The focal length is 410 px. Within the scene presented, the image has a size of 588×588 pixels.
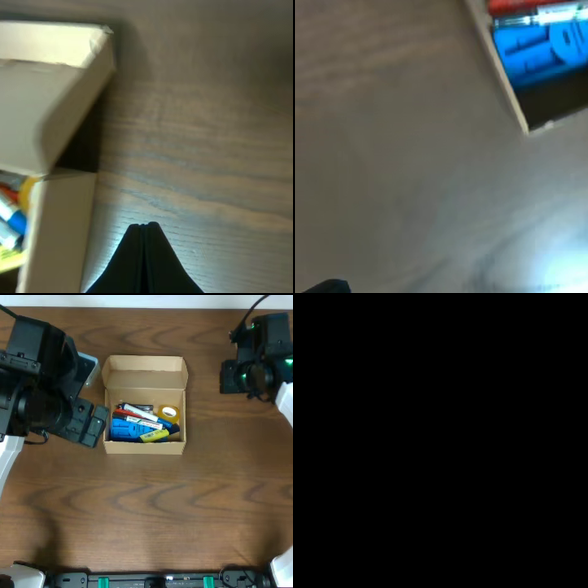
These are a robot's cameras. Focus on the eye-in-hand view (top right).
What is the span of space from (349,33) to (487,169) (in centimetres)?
17.5

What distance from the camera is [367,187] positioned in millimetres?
404

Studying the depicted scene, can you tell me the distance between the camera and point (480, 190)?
1.273 feet

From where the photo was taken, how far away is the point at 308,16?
1.326 feet

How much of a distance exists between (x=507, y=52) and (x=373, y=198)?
7.21 inches

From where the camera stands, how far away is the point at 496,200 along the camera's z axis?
386 millimetres

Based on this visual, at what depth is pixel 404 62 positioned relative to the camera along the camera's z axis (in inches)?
15.48

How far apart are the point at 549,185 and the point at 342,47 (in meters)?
0.228

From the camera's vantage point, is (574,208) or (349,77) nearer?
(574,208)

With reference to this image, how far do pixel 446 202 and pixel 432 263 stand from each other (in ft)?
0.196

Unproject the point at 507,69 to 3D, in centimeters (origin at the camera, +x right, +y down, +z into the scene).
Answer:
(6.0, -6.8, 36.3)

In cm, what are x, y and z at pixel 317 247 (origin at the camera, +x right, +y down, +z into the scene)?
(-11.2, 9.4, 41.3)

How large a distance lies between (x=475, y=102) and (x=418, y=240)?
141 millimetres

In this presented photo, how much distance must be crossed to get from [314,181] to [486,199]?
159 mm

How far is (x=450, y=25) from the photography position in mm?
385

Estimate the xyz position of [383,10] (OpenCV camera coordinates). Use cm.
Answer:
(-4.9, -12.3, 39.4)

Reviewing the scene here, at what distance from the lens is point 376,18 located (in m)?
0.395

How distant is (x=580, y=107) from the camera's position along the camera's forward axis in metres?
0.367

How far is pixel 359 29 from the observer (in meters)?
0.398

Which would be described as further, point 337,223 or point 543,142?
point 337,223
